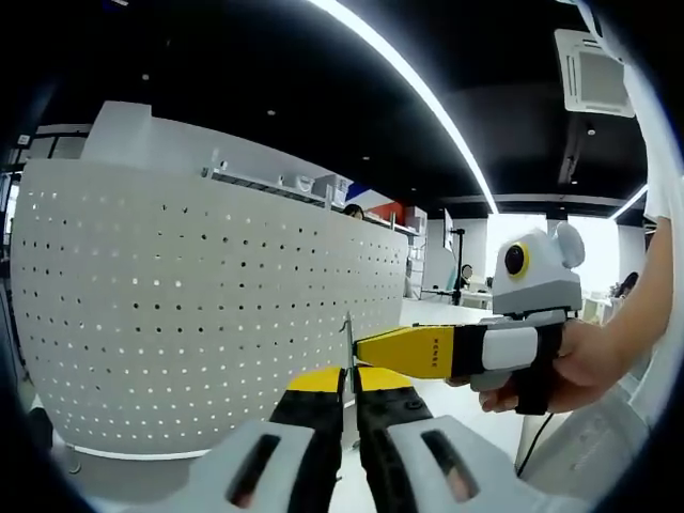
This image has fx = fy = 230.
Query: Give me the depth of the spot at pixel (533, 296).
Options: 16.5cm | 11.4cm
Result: 11.4cm
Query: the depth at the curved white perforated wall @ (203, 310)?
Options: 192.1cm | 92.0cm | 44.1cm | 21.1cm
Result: 21.1cm
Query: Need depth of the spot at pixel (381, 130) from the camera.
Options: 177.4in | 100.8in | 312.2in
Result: 100.8in
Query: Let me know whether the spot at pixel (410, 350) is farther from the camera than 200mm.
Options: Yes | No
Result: No
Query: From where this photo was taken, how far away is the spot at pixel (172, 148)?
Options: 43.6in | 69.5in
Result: 69.5in
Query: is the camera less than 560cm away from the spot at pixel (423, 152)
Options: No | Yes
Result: Yes
